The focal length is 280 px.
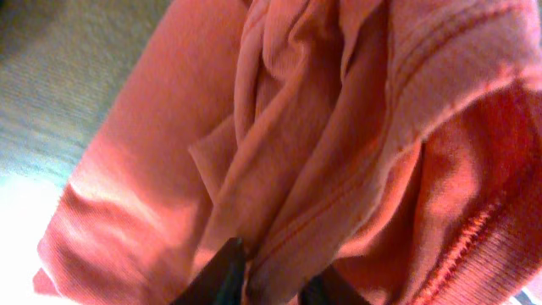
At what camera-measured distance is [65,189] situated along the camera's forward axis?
0.490 ft

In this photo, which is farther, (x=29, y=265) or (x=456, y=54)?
(x=29, y=265)

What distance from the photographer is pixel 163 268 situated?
0.147 m

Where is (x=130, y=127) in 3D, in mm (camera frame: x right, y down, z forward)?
(-73, -13, 145)

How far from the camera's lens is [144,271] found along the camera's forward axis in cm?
15.0

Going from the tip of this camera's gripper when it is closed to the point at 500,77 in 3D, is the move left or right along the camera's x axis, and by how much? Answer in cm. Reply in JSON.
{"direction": "right", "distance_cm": 5.5}

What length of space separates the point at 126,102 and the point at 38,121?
0.173 feet

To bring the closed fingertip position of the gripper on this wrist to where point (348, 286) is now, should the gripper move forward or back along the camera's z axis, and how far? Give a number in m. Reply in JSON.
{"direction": "back", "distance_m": 0.034}

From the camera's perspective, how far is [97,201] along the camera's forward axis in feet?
0.477

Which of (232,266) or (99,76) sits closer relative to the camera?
(232,266)

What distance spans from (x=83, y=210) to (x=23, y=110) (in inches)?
2.57

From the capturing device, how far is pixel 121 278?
0.151 meters

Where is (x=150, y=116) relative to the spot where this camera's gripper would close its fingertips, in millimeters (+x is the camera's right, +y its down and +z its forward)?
(-63, -54, 51)

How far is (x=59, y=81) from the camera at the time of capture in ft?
0.486

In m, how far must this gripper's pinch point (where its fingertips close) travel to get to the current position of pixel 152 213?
0.078

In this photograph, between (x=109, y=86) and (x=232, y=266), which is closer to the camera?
(x=232, y=266)

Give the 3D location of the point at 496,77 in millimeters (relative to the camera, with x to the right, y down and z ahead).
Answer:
(54, -17, 64)

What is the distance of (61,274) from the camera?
15.0cm

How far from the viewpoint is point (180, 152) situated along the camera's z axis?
0.475 ft

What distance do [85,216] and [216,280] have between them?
119 millimetres

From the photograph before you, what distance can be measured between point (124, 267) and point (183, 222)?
1.78 inches

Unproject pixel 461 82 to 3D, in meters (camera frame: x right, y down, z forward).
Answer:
(0.048, -0.017, 0.067)

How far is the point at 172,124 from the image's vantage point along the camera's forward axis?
0.479 ft

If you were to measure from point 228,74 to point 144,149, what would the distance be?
0.196ft

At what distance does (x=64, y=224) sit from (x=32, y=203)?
27 mm
